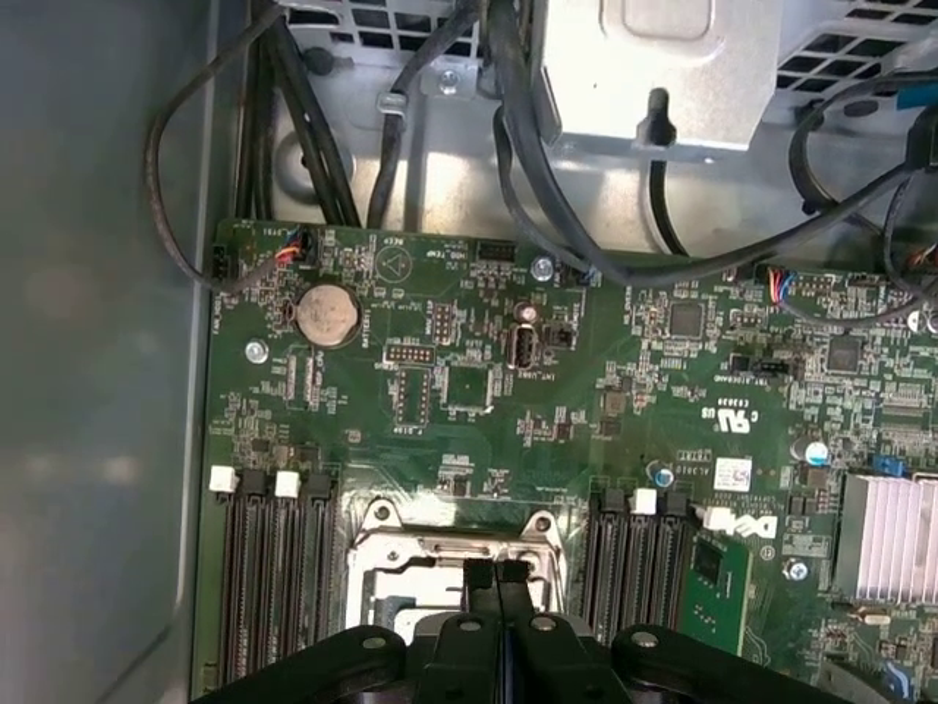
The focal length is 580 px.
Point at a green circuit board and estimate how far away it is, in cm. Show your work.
Position in the image: (490, 395)
Opposite edges: (207, 401), (840, 481)
Size in the image = sqrt((840 - 207)^2 + (481 - 401)^2) = 638 px
Real size: about 22.4 cm
Distance from the camera = focal length * real size / size in the image = 580 * 22.4 / 638 = 20.4 cm
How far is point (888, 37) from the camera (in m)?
0.167
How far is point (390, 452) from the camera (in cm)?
20.0
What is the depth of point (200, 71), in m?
0.176
